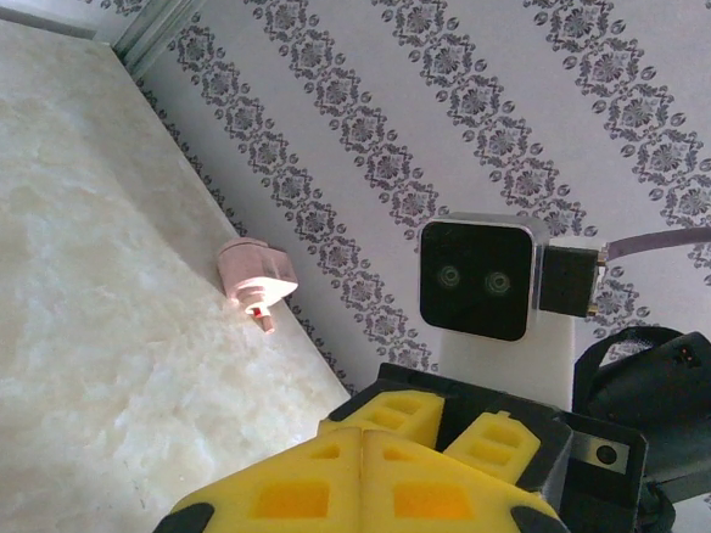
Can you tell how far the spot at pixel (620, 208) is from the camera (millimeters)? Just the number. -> 554
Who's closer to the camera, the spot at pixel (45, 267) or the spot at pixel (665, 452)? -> spot at pixel (665, 452)
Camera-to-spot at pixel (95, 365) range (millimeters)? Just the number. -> 388
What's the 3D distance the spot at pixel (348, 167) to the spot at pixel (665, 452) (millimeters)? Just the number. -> 525
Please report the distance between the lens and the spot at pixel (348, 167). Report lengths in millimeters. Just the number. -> 654
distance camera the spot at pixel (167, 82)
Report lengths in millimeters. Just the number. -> 718
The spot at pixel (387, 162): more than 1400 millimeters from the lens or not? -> No
